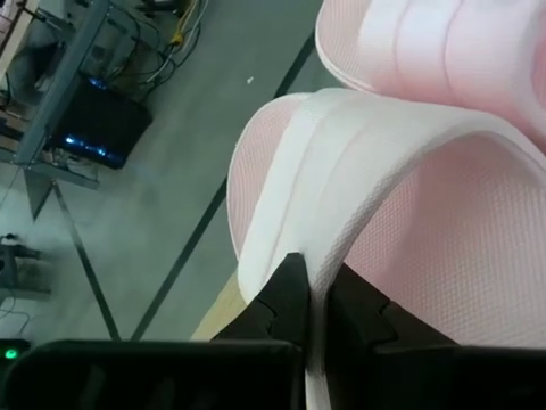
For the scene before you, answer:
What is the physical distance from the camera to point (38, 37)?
2.54 meters

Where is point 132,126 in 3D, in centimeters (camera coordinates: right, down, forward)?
(-97.7, -54.2, 257.2)

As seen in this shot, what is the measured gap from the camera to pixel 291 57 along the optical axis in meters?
1.78

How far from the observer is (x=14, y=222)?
12.878 ft

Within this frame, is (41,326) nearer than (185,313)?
No

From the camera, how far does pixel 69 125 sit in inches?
94.40

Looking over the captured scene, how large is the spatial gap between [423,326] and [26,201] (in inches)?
181.89

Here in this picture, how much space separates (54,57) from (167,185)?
54.03 inches

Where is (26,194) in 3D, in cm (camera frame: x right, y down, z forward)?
(-263.1, -11.5, 393.0)

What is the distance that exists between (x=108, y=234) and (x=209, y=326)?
2.56m

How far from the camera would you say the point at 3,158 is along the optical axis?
8.082 feet

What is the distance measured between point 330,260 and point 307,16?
6.382 ft

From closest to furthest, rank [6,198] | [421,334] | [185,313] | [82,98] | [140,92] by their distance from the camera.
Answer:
[421,334]
[185,313]
[82,98]
[140,92]
[6,198]

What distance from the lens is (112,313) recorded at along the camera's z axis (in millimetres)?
2207

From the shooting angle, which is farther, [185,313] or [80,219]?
[80,219]

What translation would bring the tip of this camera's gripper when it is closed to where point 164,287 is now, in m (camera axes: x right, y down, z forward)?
(-0.583, 0.415, 1.830)

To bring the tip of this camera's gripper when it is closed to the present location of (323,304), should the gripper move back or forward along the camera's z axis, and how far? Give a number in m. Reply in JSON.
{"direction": "back", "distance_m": 0.025}

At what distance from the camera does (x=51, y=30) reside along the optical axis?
2477 millimetres

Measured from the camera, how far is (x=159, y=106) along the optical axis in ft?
8.33

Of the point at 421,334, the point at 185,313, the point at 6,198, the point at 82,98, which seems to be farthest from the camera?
the point at 6,198

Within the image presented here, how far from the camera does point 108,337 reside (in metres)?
2.15

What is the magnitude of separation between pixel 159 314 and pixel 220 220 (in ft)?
1.97

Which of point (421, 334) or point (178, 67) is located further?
point (178, 67)

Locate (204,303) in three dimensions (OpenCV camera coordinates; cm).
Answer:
(-31.7, 45.5, 169.9)

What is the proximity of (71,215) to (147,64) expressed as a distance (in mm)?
1376

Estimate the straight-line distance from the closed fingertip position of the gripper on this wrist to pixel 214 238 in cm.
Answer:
170.2

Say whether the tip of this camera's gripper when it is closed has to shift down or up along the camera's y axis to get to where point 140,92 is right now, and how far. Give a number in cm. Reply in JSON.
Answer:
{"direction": "up", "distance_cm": 83.6}
